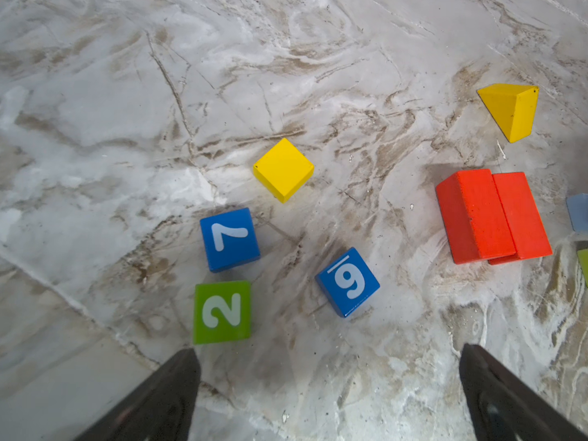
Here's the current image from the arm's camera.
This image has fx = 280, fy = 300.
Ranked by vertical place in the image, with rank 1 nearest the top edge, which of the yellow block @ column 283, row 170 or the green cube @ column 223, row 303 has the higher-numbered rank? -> the green cube
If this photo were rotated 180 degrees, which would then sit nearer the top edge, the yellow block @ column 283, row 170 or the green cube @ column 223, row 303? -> the green cube
